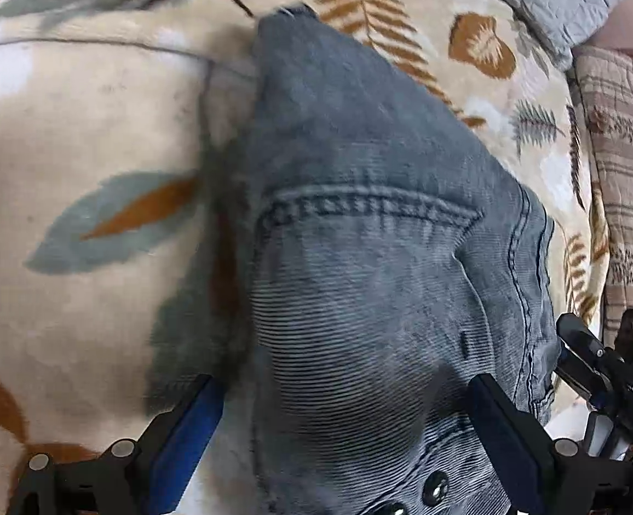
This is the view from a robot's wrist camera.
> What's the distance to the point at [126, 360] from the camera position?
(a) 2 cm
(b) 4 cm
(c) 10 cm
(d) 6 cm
(c) 10 cm
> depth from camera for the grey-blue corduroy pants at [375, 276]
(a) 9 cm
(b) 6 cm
(a) 9 cm
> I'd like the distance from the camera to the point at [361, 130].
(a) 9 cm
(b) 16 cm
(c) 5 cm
(a) 9 cm
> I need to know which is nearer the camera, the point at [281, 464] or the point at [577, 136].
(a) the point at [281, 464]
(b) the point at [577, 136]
(a) the point at [281, 464]
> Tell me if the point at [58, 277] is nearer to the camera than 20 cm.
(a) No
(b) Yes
(b) Yes
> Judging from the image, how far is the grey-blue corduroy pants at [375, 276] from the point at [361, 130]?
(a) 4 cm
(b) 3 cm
(a) 4 cm
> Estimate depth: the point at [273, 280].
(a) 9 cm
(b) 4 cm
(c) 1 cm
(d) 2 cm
(a) 9 cm
